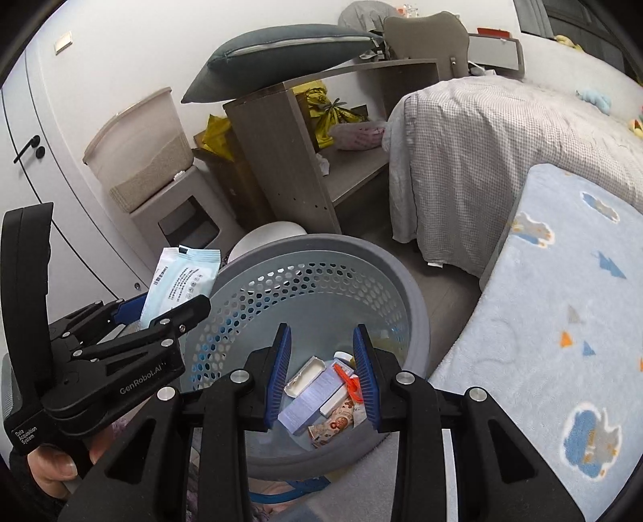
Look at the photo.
Find the distance between the spot at pixel (149, 252) and the camera. Answer in a sentence. From the viewpoint of this photo, the spot at pixel (149, 252) is 93.3 centimeters away.
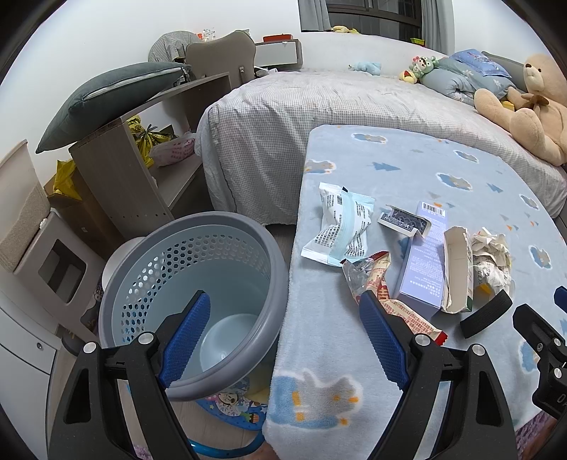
Find the distance between the spot at pixel (228, 141) and the camera. Answer in a sentence. From the viewpoint of this photo, the spot at pixel (228, 141) is 58.5 centimeters away.
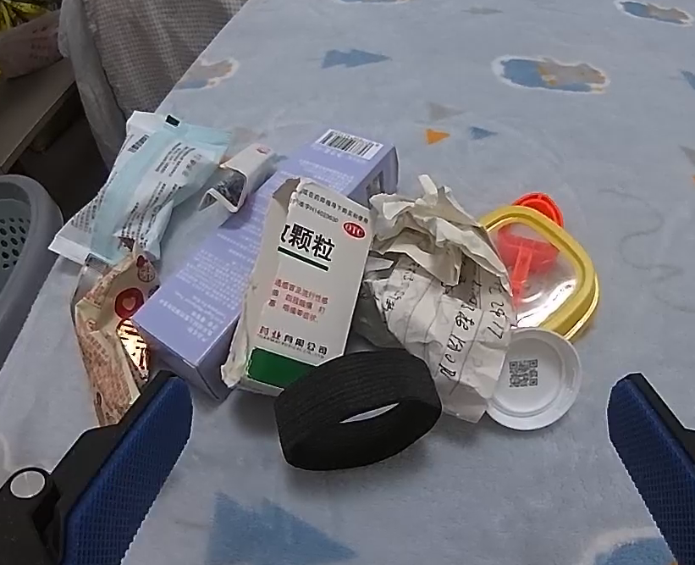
Find the distance between the spot at pixel (219, 558) and the camera. Answer in a sentence. From the viewpoint of this photo, the spot at pixel (219, 558) is 17.5 centimeters away.
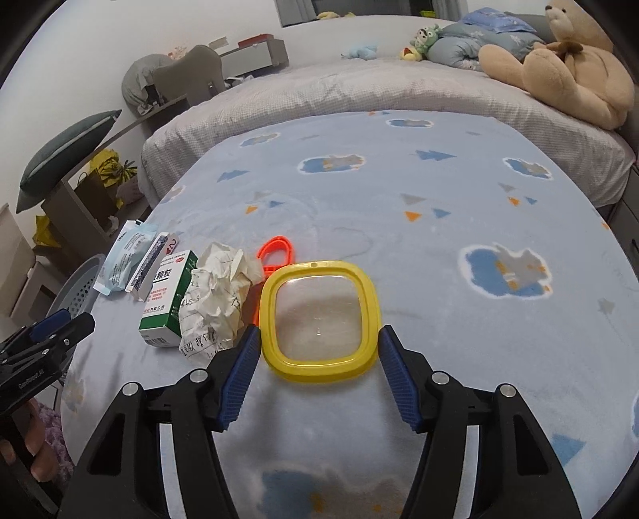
Find the distance between the spot at pixel (336, 177) and the camera. Answer in a sentence. From the viewpoint of this photo, the spot at pixel (336, 177) is 27.7 centimeters away.
